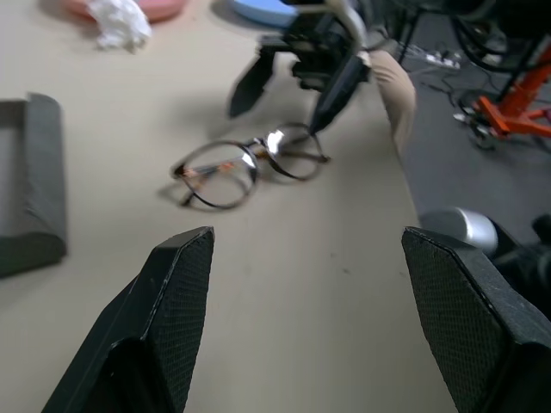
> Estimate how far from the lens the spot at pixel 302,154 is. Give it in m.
about 0.286 meters
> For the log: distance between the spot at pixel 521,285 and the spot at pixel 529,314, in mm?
about 309 millimeters
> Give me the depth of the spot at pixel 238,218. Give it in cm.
about 23.1 centimeters
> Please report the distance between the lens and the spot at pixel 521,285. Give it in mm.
about 307 millimeters
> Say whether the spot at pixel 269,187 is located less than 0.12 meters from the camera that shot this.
no
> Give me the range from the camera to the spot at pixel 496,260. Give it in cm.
about 36.2 centimeters
